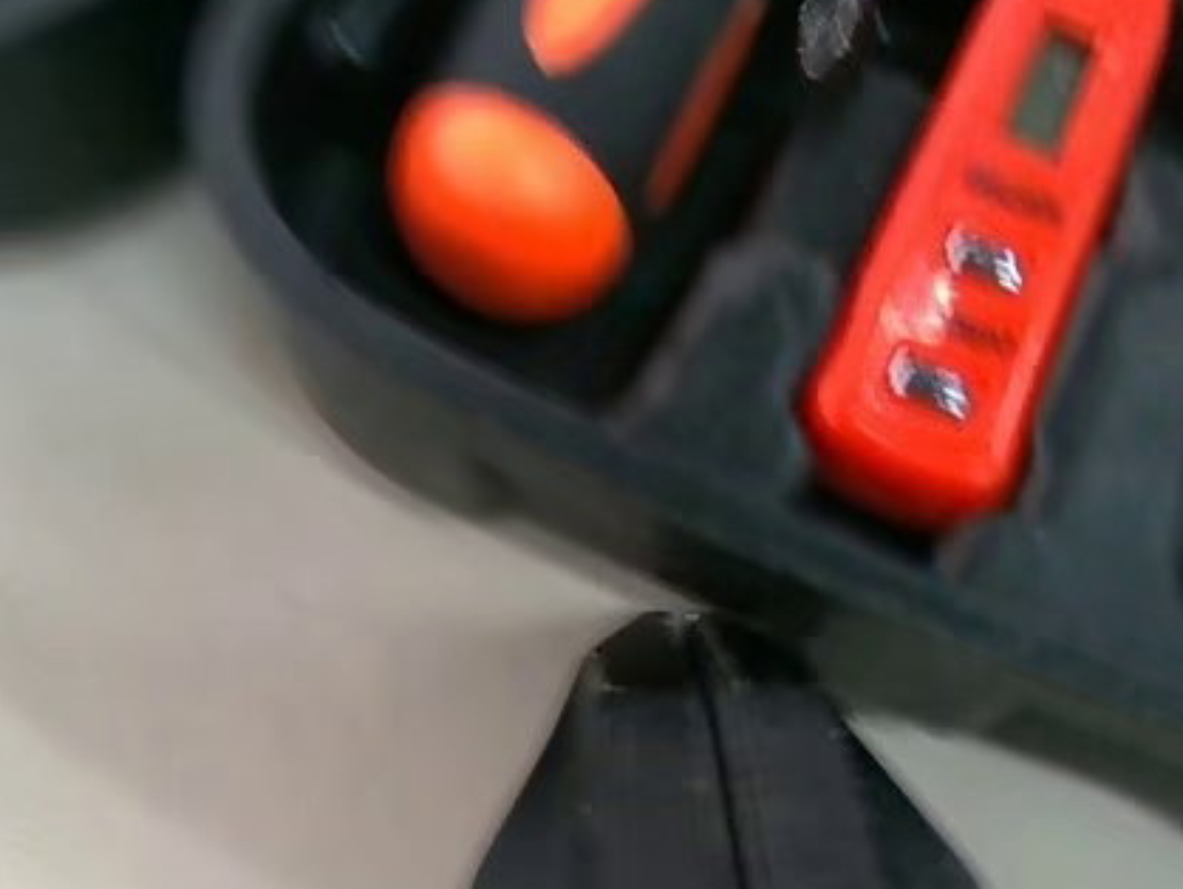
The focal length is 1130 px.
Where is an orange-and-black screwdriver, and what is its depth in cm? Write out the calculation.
Location: (564, 123)
Opposite edges: (467, 15), (699, 155)
Size in the image = sqrt((699 - 467)^2 + (155 - 15)^2) = 271 px
Real size: about 2.4 cm
Distance = focal length * real size / size in the image = 1130 * 2.4 / 271 = 10.0 cm
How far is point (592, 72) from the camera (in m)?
0.096
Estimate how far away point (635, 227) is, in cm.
10.0
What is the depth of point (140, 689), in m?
0.096
